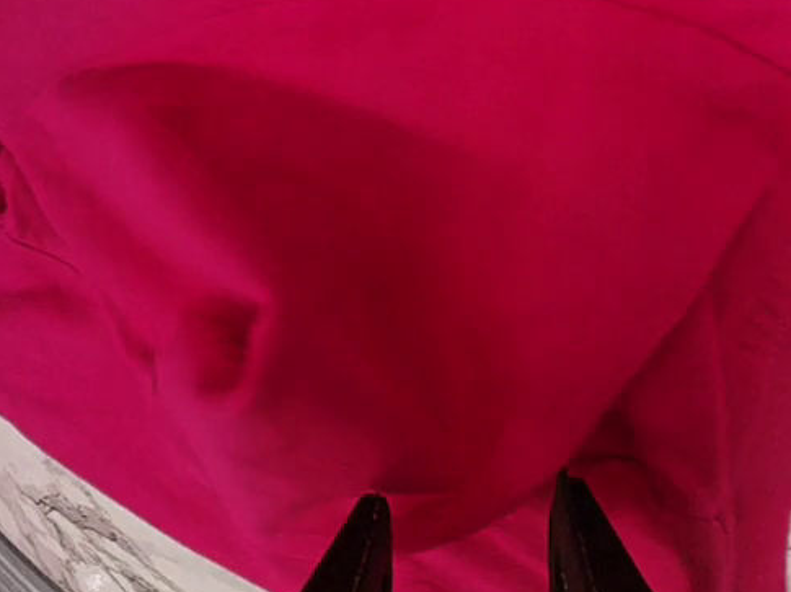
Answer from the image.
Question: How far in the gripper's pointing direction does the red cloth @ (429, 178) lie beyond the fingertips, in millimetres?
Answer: 39 mm

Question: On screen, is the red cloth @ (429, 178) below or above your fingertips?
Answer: above

